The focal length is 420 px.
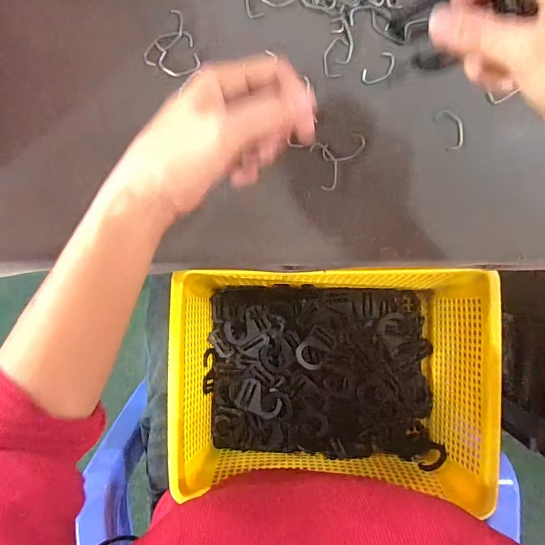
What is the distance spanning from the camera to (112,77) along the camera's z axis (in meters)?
0.36

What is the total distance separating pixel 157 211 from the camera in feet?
0.80

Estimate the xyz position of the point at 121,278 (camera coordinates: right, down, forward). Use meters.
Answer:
(-0.095, 0.005, 0.259)

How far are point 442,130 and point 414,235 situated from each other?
90 millimetres

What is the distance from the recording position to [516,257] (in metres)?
0.38

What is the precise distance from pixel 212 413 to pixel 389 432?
0.655 ft

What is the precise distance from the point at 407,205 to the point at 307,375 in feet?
0.69

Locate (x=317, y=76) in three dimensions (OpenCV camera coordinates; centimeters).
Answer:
(3.7, -16.1, 36.4)

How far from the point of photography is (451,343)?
45.8 centimetres

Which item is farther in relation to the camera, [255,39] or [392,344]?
[392,344]

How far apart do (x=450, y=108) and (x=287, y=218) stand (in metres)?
0.16

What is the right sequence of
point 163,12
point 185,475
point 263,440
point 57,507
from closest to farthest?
point 57,507
point 163,12
point 185,475
point 263,440

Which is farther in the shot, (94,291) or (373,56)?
(373,56)

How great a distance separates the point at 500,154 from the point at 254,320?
277 millimetres

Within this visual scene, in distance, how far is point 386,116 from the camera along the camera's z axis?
366 mm

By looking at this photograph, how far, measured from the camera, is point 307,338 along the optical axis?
0.47 m

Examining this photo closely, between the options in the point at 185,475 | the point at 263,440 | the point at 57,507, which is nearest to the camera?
the point at 57,507

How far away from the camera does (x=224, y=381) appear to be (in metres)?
0.47

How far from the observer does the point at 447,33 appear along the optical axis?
0.24 m

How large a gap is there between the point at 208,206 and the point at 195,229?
0.073 ft

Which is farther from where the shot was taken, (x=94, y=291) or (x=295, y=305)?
(x=295, y=305)

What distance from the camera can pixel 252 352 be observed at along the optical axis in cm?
46.7

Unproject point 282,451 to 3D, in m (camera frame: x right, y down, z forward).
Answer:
(0.011, 0.202, 0.460)
